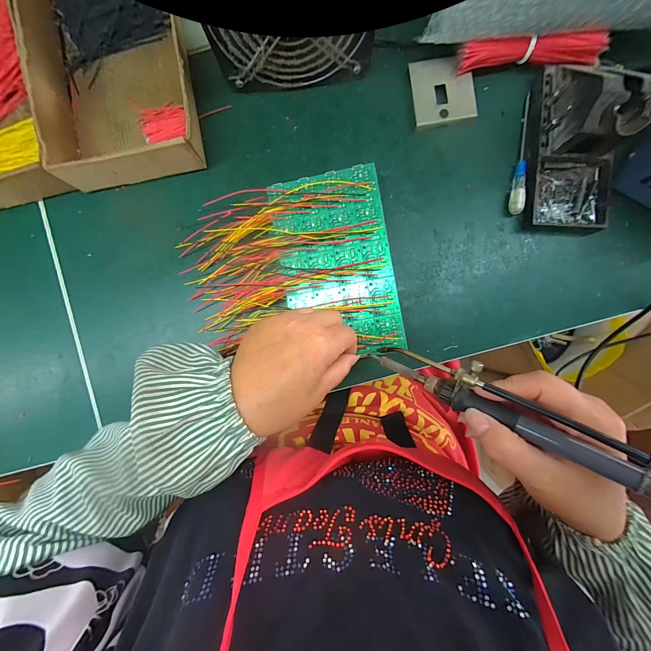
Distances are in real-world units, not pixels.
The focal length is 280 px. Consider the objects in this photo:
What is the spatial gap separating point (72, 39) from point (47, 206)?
0.590 ft

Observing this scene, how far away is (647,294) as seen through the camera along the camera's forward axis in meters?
0.297

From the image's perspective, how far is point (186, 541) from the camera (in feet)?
0.598

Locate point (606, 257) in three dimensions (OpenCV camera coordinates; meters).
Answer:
(0.303, -0.073, 0.307)

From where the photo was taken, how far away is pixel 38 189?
1.025 ft

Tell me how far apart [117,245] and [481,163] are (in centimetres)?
41.0

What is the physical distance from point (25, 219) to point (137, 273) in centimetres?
14.1

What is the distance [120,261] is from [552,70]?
0.493m

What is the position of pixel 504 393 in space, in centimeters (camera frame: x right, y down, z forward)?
(11.6, 4.4, 18.3)

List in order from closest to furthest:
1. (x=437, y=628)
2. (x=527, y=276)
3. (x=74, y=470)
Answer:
(x=437, y=628) < (x=74, y=470) < (x=527, y=276)

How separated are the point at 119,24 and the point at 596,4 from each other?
461 millimetres

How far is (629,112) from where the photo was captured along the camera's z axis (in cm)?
23.9

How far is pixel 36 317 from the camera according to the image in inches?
12.58

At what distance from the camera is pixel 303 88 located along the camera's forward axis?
306mm

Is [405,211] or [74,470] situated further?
[405,211]

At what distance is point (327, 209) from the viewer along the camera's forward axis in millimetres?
266

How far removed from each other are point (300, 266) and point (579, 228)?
0.292m

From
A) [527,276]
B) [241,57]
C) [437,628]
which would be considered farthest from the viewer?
[527,276]

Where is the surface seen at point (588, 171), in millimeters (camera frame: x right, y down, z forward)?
(272, -159, 294)

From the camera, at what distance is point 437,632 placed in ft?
0.469

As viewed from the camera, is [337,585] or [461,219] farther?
[461,219]

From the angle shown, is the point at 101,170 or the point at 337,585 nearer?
the point at 337,585

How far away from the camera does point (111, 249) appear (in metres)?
0.320
